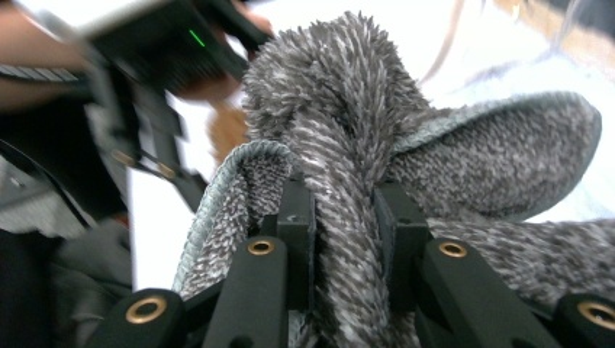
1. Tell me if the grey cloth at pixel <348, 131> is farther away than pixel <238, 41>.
no
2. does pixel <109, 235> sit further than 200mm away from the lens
yes
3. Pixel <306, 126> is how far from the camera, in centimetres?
approx. 9.3cm
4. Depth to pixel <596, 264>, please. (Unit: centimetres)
approx. 8.2cm
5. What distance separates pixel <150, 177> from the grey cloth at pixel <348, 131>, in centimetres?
approx. 28.4cm
